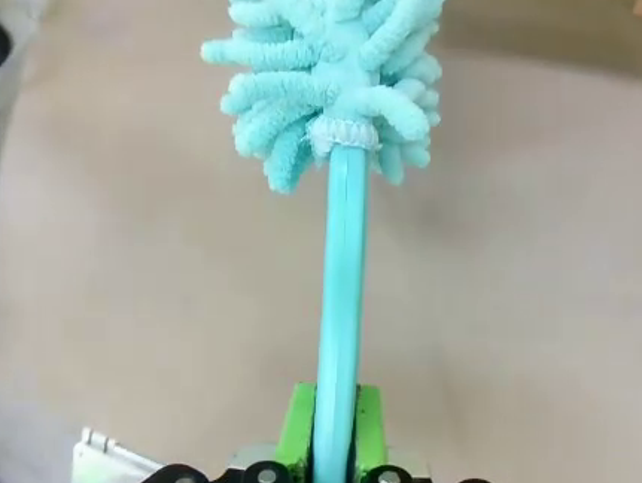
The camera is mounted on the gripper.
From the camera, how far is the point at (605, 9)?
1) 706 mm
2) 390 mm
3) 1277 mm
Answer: 2)
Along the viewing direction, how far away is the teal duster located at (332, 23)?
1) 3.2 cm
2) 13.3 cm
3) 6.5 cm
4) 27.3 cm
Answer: 2)
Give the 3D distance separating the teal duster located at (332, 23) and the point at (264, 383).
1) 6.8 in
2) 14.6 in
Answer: 2)
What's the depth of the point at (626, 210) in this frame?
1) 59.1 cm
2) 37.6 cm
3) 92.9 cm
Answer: 2)
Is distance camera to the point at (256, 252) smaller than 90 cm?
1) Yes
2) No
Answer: 1)
